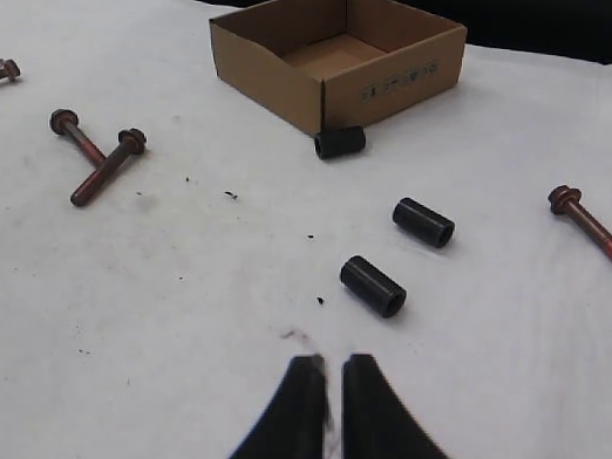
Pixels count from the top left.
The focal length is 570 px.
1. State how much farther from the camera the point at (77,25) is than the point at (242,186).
~17.0 cm
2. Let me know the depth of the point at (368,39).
~52.5 cm
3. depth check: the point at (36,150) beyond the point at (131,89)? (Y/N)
N
